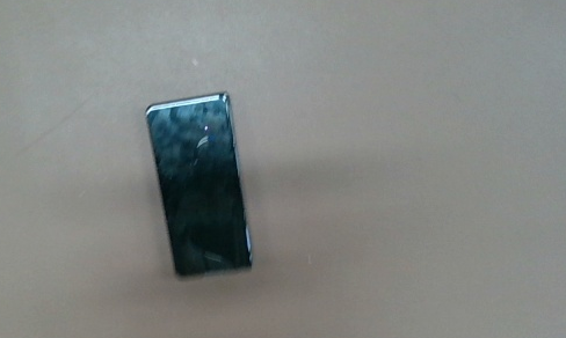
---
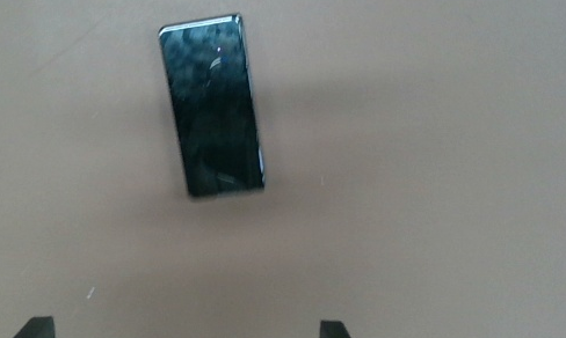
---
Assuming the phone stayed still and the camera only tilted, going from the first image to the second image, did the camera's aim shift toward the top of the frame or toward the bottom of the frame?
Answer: toward the bottom of the frame
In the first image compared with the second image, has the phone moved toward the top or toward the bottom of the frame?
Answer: toward the bottom
